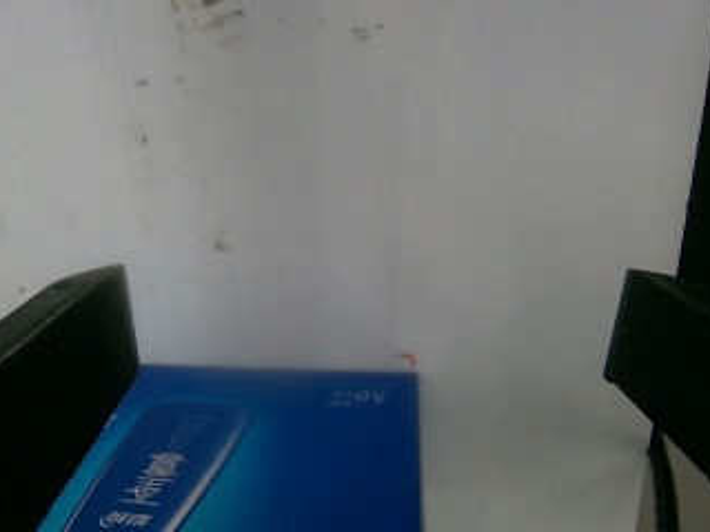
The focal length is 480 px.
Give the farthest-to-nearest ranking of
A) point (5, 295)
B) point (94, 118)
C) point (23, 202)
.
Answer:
point (5, 295) > point (23, 202) > point (94, 118)

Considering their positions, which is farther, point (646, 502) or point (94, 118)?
point (646, 502)

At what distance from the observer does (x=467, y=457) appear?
1.064 ft

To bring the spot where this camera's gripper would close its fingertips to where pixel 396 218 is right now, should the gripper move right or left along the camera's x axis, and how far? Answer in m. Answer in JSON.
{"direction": "right", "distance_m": 0.021}

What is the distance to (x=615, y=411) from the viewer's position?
0.30 metres

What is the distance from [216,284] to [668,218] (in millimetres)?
258

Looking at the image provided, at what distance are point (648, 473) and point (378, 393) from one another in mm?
181

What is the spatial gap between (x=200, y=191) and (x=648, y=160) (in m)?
0.24

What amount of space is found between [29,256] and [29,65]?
122 millimetres

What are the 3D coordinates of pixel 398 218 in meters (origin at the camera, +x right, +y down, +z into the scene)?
(0.024, -0.027, 0.276)

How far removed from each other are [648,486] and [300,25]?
34.9cm

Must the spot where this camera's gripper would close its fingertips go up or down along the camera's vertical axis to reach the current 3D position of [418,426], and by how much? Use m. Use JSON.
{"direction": "down", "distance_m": 0.079}

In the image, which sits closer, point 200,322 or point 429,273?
point 429,273

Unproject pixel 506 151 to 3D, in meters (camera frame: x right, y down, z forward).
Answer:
(0.079, -0.060, 0.258)

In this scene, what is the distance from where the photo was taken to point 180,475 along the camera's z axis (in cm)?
22.5

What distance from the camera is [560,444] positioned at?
0.31 m

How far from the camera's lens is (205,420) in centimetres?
26.6

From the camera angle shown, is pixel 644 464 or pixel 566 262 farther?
pixel 644 464

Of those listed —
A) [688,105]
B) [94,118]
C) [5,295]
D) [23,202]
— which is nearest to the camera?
[688,105]

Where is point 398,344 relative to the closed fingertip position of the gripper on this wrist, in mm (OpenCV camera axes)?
(25, 41, 189)

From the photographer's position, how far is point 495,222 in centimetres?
27.1

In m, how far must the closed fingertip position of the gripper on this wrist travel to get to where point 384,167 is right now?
0.17

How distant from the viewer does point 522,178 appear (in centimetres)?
26.2

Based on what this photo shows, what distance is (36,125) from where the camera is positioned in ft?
0.91

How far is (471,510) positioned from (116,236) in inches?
11.94

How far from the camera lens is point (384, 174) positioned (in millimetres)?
268

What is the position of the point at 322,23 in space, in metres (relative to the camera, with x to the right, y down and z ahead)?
(-0.017, -0.125, 0.246)
